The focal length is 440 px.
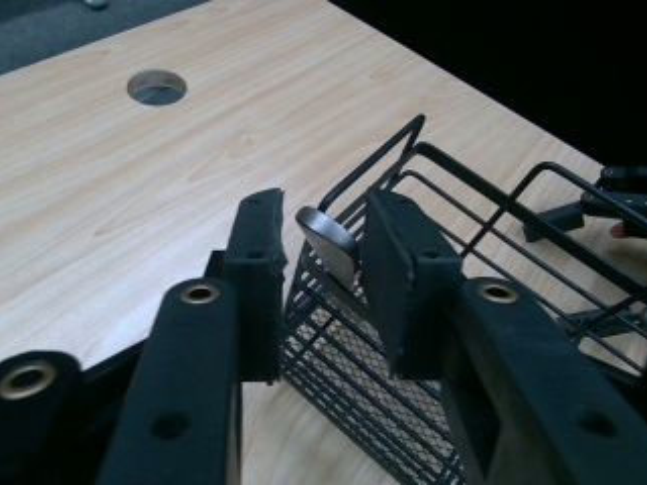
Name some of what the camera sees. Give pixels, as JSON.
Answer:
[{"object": "metal utensil handle", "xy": [326, 243]}, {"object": "basket", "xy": [476, 263]}]

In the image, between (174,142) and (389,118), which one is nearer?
(174,142)

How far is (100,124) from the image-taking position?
32.8cm

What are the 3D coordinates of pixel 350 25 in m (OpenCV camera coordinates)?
(0.029, -0.237, 0.478)

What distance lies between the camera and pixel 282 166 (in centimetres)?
33.9

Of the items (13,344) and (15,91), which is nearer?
(13,344)

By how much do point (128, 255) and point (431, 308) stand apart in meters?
0.233

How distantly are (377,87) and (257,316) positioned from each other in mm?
380

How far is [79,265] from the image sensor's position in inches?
10.21

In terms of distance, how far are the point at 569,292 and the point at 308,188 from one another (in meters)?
0.209

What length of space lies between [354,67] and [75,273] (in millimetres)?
317

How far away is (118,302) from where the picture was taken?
0.251m

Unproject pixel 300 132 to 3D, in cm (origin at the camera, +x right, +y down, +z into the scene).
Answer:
(-2.0, -9.2, 36.4)

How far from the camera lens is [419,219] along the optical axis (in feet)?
0.323

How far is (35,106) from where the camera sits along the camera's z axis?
326 millimetres

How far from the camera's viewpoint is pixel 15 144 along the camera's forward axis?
0.989 ft

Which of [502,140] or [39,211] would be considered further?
[502,140]

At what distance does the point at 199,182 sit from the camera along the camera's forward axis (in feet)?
1.031
